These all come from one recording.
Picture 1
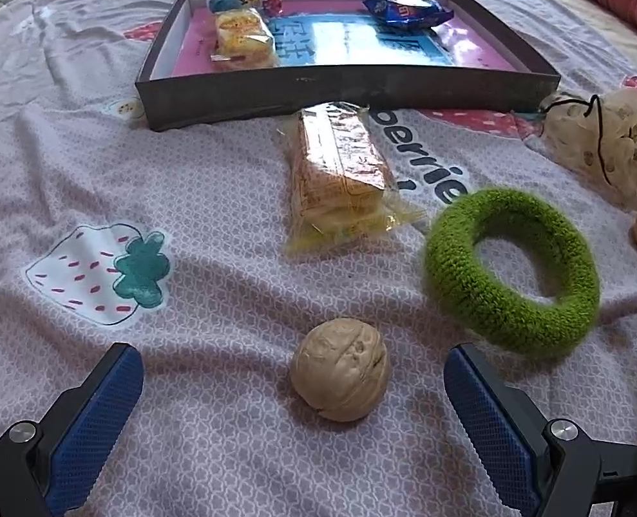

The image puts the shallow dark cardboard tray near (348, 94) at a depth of 23.4 cm.
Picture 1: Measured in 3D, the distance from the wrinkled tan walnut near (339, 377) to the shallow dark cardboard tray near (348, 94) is 18.4 cm.
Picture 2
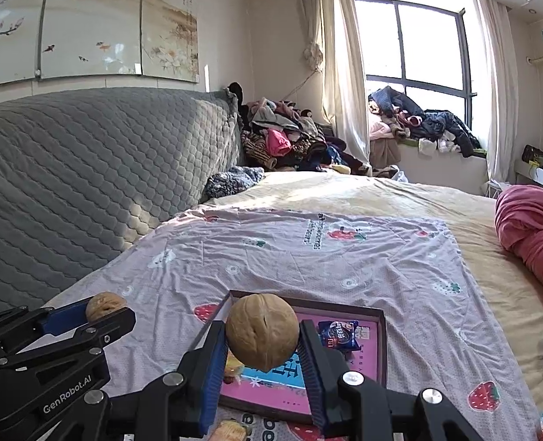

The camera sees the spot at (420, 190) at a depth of 132.2 cm.
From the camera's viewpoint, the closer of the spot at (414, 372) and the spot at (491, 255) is the spot at (414, 372).
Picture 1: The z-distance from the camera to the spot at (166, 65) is 25.9 cm.
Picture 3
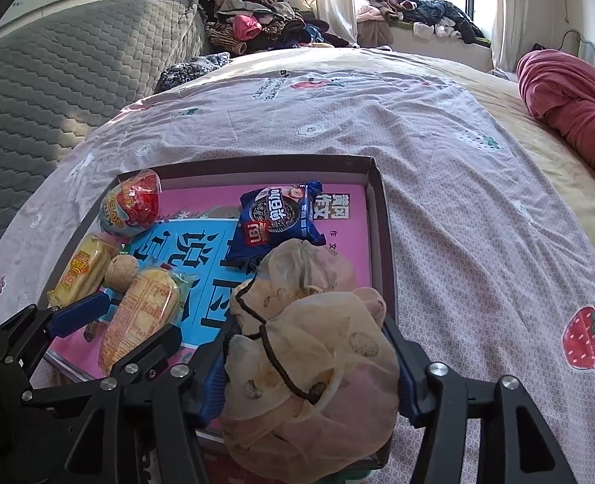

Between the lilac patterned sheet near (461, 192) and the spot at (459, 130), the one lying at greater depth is the spot at (459, 130).
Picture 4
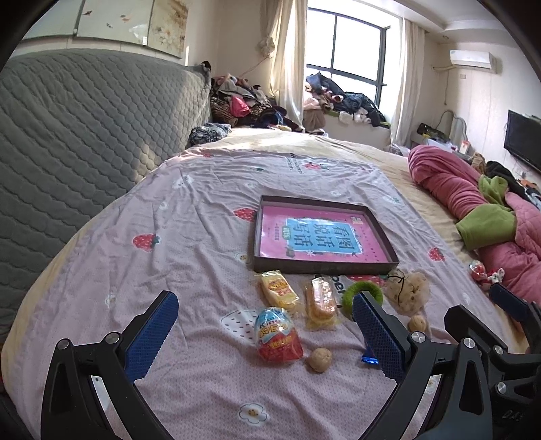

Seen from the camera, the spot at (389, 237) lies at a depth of 48.7 cm.
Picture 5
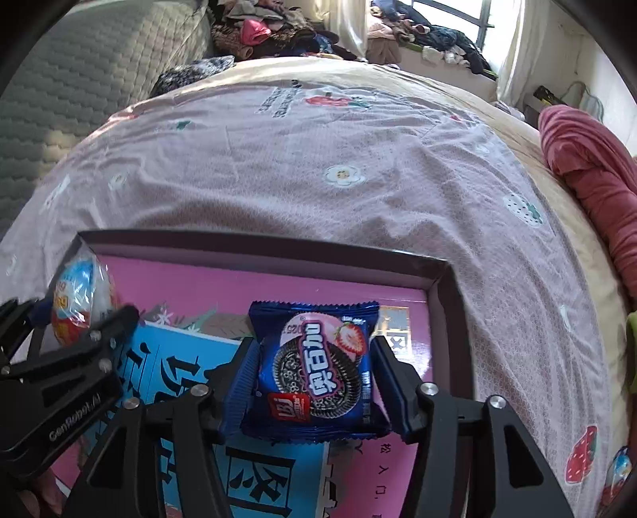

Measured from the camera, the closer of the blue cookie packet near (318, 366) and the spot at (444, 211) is the blue cookie packet near (318, 366).
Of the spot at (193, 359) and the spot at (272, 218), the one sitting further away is the spot at (272, 218).
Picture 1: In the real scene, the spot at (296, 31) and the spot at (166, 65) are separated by 12.4 cm, point to point.
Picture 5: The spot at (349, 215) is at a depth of 18.0 cm.
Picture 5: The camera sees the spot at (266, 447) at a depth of 10.4 cm.
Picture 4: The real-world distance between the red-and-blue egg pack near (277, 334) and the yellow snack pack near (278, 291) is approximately 9.0 cm.
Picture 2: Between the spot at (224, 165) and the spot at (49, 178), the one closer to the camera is the spot at (49, 178).
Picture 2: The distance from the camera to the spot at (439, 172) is 238.5 cm.
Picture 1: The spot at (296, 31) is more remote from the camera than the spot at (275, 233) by 14.4 cm.
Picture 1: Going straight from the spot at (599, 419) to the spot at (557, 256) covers 6.8 cm.
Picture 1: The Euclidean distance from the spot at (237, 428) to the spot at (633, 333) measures 16.5 cm.
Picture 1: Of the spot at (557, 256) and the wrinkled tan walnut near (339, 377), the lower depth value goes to the wrinkled tan walnut near (339, 377).
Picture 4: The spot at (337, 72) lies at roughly 253.5 cm from the camera.
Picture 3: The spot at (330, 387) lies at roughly 7.7 cm from the camera.
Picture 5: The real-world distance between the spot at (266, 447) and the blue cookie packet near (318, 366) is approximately 5.6 cm.
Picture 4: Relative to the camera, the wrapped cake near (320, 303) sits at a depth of 29.3 cm.
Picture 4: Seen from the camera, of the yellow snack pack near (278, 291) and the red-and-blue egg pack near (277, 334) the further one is the yellow snack pack.
